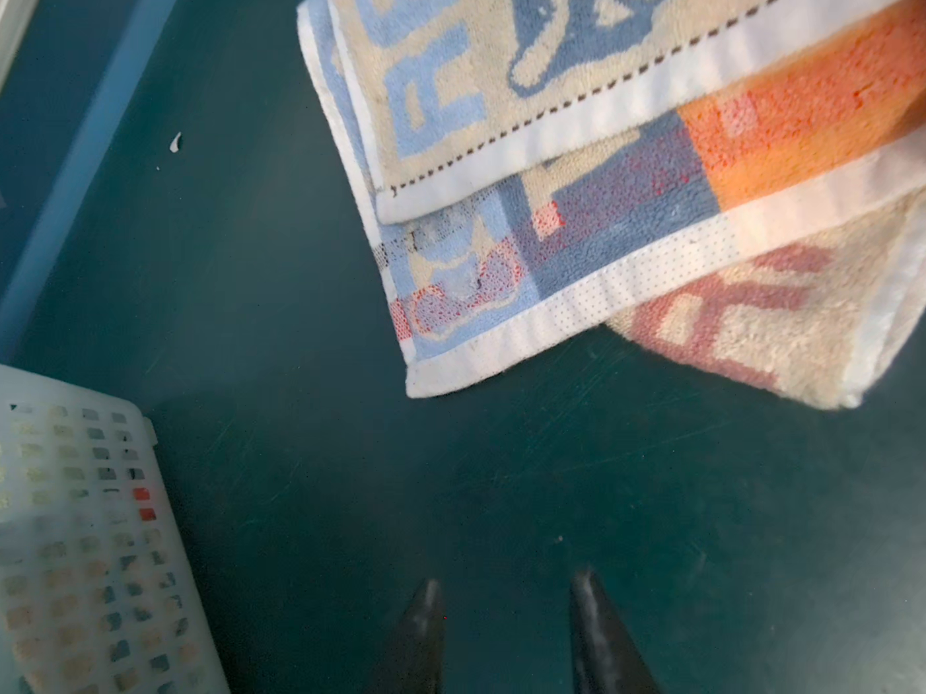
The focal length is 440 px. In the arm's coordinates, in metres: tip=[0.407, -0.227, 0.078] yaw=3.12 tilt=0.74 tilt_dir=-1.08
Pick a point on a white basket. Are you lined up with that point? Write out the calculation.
White basket: pixel (37, 593)
Going straight down, the gripper lands at: (575, 520)
Gap right in the image: about -0.177 m
Gap up in the image: about -0.023 m
Image right, in the arm's axes = (cos(yaw), sin(yaw)) = (cos(3.12), sin(3.12)) = (-1.000, 0.022)
Image up, in the arm's axes = (-sin(yaw), cos(yaw)) = (-0.022, -1.000)
Move = gap right * image right + gap up * image up = -0.177 * (-1.000, 0.022) + (-0.023) * (-0.022, -1.000) = (0.178, 0.019) m
Target = tip + move = (0.407, -0.227) + (0.178, 0.019) = (0.585, -0.208) m
Length of the move = sqrt(0.178^2 + 0.019^2) = 0.179 m
Lined up (within 0.02 m)? 0.179 >= 0.02, so no
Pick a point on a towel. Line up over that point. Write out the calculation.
Towel: pixel (530, 26)
Going straight down, the gripper lands at: (575, 520)
Gap right in the image: about 0.003 m
Gap up in the image: about 0.144 m
Image right, in the arm's axes = (cos(yaw), sin(yaw)) = (cos(3.12), sin(3.12)) = (-1.000, 0.022)
Image up, in the arm's axes = (-sin(yaw), cos(yaw)) = (-0.022, -1.000)
Move = gap right * image right + gap up * image up = 0.003 * (-1.000, 0.022) + 0.144 * (-0.022, -1.000) = (-0.006, -0.144) m
Target = tip + move = (0.407, -0.227) + (-0.006, -0.144) = (0.401, -0.371) m
Length of the move = sqrt((-0.006)^2 + (-0.144)^2) = 0.144 m
Lined up to begin with (within 0.02 m)? 0.144 >= 0.02, so no
